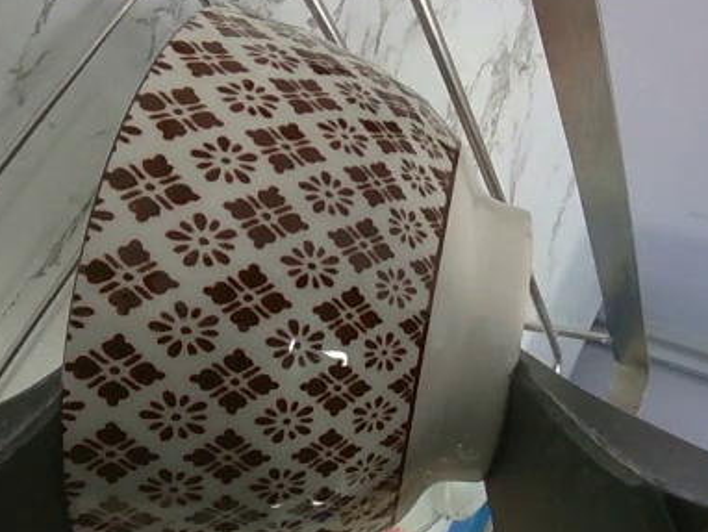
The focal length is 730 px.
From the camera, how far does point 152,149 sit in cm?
9.6

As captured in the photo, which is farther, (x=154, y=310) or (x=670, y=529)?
(x=154, y=310)

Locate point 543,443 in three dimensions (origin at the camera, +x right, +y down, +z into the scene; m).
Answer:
(0.024, 0.023, 0.095)

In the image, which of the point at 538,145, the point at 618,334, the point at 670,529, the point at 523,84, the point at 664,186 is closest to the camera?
the point at 670,529

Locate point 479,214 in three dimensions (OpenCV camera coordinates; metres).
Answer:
(0.021, -0.009, 0.122)

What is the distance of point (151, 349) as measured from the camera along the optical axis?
9.3cm

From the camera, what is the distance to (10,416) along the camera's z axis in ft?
0.311

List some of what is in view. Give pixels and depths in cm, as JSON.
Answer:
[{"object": "dark red flower-patterned bowl", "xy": [277, 332], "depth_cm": 9.7}]

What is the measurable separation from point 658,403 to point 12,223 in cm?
62.0

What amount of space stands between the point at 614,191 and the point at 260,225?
0.430 feet

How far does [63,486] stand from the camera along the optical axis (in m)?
0.094

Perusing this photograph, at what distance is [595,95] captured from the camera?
0.549 feet

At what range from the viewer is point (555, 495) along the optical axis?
9.1 centimetres

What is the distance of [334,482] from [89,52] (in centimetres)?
13.2

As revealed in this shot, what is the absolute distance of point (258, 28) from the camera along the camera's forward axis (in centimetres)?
11.9

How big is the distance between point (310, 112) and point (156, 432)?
0.051 m

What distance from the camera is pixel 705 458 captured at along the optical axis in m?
0.084
